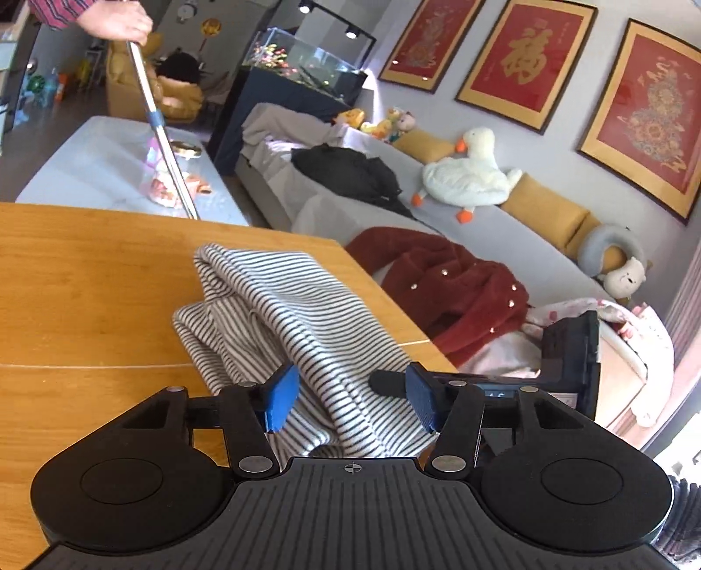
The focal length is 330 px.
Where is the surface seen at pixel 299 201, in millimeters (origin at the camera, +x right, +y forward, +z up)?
(-244, 1474, 409)

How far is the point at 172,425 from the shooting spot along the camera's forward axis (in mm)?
70

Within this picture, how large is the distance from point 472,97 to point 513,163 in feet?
1.859

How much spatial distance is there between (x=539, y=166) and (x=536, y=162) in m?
0.033

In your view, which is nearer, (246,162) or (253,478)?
(253,478)

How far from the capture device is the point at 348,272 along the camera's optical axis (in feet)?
1.701

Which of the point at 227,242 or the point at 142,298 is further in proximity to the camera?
the point at 227,242

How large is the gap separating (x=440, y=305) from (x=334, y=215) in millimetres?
650

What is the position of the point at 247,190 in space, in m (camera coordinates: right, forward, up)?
(-0.708, 2.081, 0.675)

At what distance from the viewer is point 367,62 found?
2504mm

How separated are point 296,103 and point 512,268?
6.577ft

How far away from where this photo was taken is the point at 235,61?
435.6 centimetres

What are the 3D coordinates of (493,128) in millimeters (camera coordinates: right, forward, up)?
(840, 1646, 955)

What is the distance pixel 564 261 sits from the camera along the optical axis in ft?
3.855

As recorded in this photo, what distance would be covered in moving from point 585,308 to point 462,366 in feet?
1.355

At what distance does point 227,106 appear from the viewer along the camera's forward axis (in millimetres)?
2227

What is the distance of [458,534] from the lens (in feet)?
0.143

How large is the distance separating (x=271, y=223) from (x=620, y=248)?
173.2cm

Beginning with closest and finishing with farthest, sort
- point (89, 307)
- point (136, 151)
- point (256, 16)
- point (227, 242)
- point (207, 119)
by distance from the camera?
point (89, 307), point (227, 242), point (136, 151), point (207, 119), point (256, 16)

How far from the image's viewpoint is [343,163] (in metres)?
1.480

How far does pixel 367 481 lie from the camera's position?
0.188 feet

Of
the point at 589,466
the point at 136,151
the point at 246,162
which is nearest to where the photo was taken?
the point at 589,466

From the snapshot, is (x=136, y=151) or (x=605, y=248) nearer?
(x=136, y=151)
